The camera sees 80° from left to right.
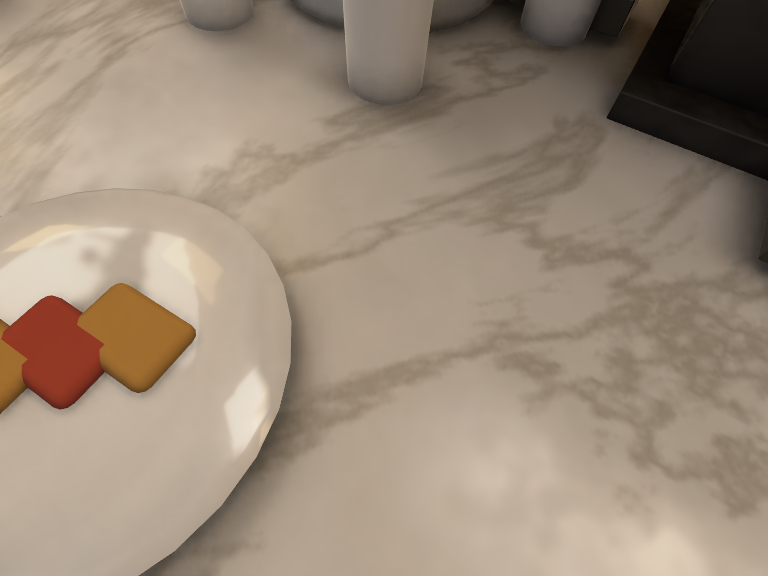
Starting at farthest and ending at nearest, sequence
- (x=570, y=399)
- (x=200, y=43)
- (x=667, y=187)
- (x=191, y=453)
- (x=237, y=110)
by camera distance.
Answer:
(x=200, y=43)
(x=237, y=110)
(x=667, y=187)
(x=570, y=399)
(x=191, y=453)

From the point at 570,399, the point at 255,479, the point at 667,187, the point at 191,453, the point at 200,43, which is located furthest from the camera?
the point at 200,43

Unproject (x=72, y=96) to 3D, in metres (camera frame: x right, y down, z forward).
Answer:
(-0.300, -0.184, 0.439)

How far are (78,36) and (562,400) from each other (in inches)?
23.28

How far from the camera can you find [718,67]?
40.1cm

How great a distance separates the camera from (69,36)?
19.17 inches

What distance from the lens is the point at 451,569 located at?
252 millimetres

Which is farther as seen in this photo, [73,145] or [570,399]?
[73,145]

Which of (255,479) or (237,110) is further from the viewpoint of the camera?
(237,110)

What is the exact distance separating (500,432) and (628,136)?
0.319 m

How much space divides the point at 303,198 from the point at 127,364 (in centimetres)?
18.7

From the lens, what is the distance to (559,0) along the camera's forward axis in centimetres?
46.6

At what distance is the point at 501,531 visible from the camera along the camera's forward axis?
0.263 metres

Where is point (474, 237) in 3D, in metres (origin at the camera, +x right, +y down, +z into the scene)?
(0.073, -0.041, 0.368)

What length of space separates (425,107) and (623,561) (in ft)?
1.288

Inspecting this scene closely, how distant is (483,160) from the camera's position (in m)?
0.413

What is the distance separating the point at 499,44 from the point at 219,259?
39.4 cm

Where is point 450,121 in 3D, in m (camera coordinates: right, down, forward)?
(0.064, -0.160, 0.438)

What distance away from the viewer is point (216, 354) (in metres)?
0.281

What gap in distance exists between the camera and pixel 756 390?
0.310 m

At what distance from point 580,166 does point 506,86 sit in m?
0.122

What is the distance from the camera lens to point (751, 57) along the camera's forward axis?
15.11 inches

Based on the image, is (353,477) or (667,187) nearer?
(353,477)
